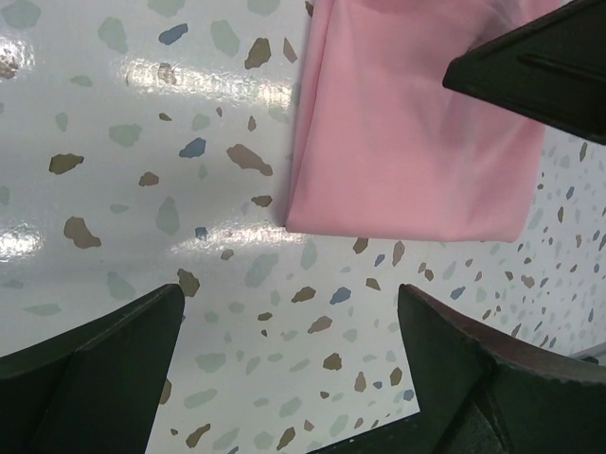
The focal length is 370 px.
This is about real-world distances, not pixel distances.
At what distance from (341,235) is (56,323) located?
0.569 feet

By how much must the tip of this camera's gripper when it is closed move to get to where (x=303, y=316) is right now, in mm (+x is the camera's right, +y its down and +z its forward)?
(4, 38, 118)

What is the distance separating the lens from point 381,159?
0.246 m

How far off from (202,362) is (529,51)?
0.820 ft

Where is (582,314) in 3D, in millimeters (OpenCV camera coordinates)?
(367, 113, 489)

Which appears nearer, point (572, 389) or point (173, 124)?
point (572, 389)

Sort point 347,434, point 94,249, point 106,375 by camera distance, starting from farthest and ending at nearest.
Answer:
point 347,434 → point 94,249 → point 106,375

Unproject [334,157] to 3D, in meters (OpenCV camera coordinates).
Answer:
(0.016, -0.046, 0.234)

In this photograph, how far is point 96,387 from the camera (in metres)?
0.086

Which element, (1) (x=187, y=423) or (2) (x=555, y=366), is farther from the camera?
(1) (x=187, y=423)

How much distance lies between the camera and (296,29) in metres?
0.215

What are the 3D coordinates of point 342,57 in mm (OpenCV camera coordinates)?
(20, -104, 221)

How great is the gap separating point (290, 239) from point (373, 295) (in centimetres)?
9.3

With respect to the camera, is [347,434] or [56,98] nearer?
[56,98]

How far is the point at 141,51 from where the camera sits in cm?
18.1

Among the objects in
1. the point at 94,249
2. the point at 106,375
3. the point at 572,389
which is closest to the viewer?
the point at 572,389

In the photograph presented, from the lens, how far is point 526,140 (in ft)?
1.034

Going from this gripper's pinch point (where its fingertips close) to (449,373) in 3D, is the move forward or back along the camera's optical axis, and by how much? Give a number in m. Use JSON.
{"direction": "back", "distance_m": 0.053}

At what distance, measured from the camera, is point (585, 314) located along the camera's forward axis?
492mm

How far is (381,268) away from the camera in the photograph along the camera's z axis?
29.2 cm

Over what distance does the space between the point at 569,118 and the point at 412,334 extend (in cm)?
13.3

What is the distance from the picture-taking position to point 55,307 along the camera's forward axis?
18.9 centimetres

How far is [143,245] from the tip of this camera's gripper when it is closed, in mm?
101

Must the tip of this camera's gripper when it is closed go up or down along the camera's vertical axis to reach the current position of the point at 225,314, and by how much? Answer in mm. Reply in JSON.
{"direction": "down", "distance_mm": 30}

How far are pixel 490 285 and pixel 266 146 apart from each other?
27.6 cm

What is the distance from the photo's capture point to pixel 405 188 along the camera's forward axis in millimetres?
262

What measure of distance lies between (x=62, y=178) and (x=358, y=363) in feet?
0.809
